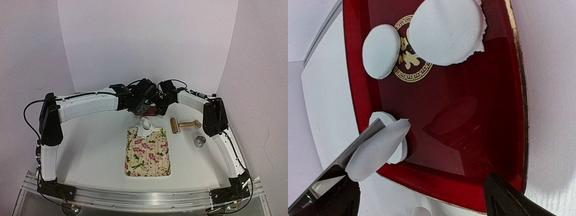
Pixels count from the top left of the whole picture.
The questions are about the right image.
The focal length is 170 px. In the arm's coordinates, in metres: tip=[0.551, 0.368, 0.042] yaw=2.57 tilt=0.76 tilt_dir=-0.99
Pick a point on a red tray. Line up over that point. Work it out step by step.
Red tray: at (466, 141)
Where the gripper would land: (457, 159)
Gap right in the picture ≈ 0.006 m
Gap up in the picture ≈ 0.016 m
Picture right, in the arm's axes = (cos(yaw), sin(yaw)) = (cos(2.57), sin(2.57)) = (-0.841, 0.541)
Picture up, in the arm's axes = (-sin(yaw), cos(yaw)) = (-0.541, -0.841)
Move = gap right × picture right + gap up × picture up = 0.006 × (-0.841, 0.541) + 0.016 × (-0.541, -0.841) = (-0.014, -0.010) m
Goal = tip + move = (0.551, 0.368) + (-0.014, -0.010) = (0.537, 0.358) m
Length of the move = √((-0.014)² + (-0.010)²) = 0.017 m
Already lined up (within 0.02 m)? 0.017 < 0.02, so yes
